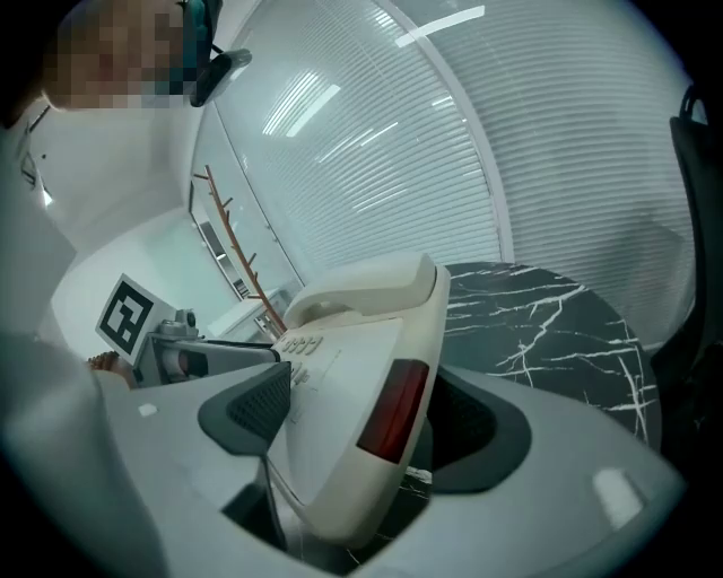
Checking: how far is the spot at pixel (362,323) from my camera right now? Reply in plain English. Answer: From where the picture was taken, the spot at pixel (362,323) is about 0.097 metres away.
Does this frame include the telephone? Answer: yes
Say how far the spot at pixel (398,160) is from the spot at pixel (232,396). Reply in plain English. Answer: Straight-line distance, the spot at pixel (398,160) to the spot at pixel (232,396): 0.632 metres.
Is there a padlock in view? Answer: no
